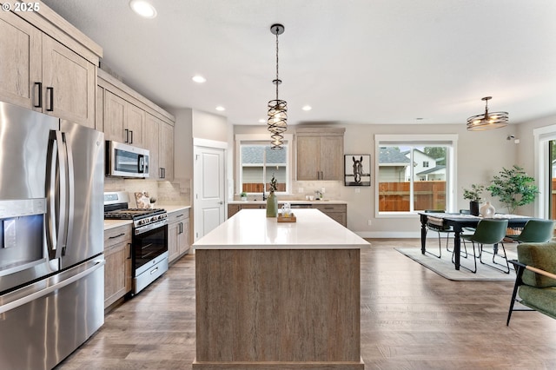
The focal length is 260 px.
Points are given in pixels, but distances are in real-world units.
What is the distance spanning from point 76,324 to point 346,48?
3330 mm

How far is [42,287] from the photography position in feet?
5.38

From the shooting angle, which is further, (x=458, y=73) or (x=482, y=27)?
(x=458, y=73)

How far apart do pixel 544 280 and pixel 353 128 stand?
14.6 feet

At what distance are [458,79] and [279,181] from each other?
379cm

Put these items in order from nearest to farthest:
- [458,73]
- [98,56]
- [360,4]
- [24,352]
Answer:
[24,352] < [360,4] < [98,56] < [458,73]

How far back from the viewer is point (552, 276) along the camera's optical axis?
194 centimetres

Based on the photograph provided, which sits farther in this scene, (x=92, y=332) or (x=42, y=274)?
(x=92, y=332)

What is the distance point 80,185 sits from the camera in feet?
6.44

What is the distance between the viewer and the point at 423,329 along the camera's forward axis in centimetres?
226

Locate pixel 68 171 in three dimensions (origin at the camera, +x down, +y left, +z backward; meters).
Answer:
(-0.09, 1.46, -1.80)

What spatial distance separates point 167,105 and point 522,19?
182 inches

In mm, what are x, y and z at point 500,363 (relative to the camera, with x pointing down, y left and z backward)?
(1269, -1584, -1836)

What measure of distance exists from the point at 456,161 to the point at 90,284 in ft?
22.9

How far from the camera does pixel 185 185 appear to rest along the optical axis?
467 centimetres

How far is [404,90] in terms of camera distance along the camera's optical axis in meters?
3.82

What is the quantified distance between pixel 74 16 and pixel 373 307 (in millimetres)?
3778

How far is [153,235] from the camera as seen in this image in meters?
3.24

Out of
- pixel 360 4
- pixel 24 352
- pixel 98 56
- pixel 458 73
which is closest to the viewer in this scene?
pixel 24 352

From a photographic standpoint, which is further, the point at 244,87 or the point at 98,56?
the point at 244,87

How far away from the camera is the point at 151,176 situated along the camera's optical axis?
13.0 feet

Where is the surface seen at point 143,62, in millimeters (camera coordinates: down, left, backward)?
(-1383, 1521, -2926)

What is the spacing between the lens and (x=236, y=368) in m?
1.72
